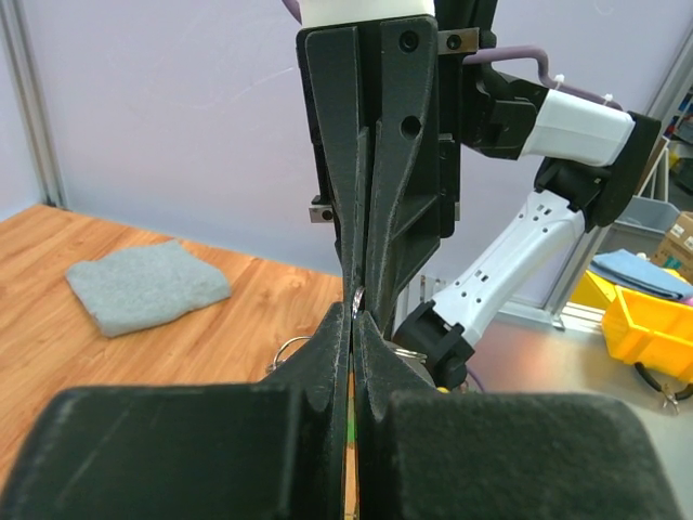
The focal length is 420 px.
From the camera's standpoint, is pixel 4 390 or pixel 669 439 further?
pixel 669 439

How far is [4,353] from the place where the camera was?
52.5 centimetres

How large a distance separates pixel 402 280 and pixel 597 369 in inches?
26.18

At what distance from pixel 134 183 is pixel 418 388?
0.89 meters

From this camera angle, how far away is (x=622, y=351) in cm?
70.7

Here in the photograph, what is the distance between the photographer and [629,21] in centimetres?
56.9

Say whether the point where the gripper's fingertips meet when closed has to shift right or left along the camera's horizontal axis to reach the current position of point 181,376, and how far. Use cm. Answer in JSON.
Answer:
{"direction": "left", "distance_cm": 22.2}

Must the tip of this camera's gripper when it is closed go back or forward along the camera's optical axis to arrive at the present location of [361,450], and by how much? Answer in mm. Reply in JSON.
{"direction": "back", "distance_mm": 97}

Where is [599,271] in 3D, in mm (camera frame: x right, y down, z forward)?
(705, 22, 1202)

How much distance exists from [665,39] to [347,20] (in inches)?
24.69

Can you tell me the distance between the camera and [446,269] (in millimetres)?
832

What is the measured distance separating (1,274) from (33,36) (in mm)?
405

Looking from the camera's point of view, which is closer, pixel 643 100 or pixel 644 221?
pixel 643 100

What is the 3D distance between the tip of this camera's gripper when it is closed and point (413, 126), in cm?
7.9

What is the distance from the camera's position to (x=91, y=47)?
2.301ft

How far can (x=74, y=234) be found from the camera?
754mm

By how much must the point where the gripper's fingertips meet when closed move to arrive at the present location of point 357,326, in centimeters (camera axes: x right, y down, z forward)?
(0.2, -0.1, -3.1)

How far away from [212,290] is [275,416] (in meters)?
0.67

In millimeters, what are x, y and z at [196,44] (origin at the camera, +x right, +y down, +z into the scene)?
(-253, -353, 676)

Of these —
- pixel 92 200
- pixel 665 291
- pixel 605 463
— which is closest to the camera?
pixel 605 463

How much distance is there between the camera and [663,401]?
0.66 m

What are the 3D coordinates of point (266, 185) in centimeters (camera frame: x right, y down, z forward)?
(-16.0, -14.5, 78.6)

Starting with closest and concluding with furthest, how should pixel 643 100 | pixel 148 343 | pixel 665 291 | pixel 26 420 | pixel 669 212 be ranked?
pixel 26 420
pixel 148 343
pixel 643 100
pixel 665 291
pixel 669 212

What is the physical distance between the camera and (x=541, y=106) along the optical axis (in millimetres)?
332

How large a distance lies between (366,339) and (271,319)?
574mm

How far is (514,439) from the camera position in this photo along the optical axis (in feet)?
0.10

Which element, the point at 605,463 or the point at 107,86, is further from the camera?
the point at 107,86
